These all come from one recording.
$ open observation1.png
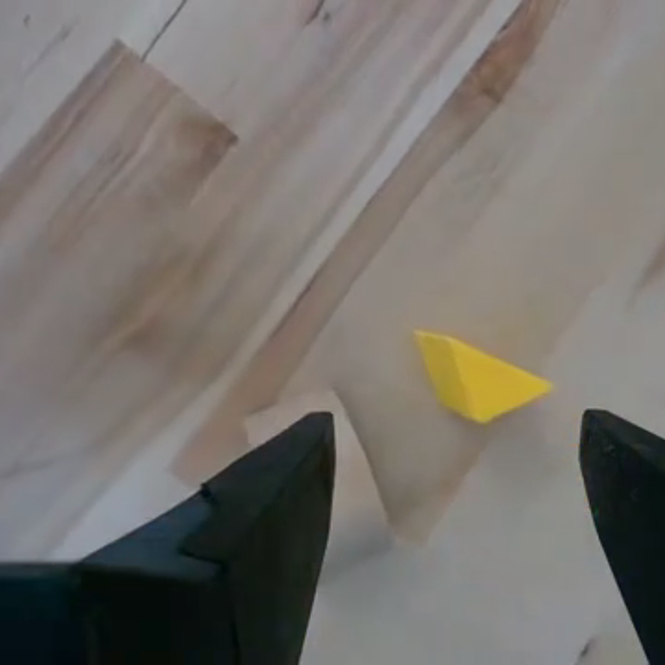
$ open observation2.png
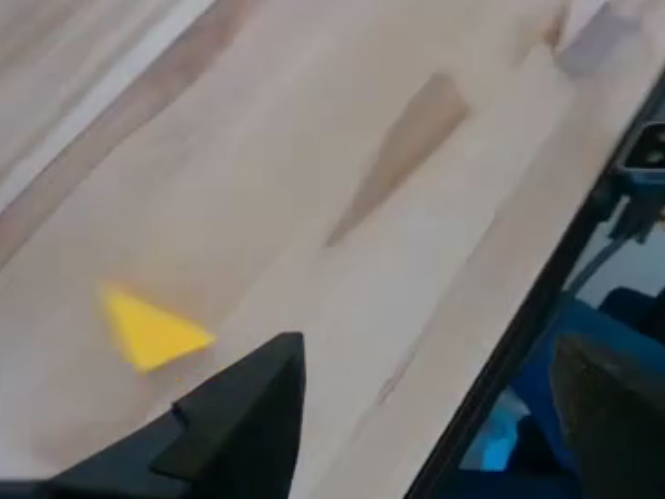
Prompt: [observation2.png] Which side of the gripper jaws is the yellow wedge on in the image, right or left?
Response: left

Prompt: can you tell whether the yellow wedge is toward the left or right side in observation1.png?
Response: right

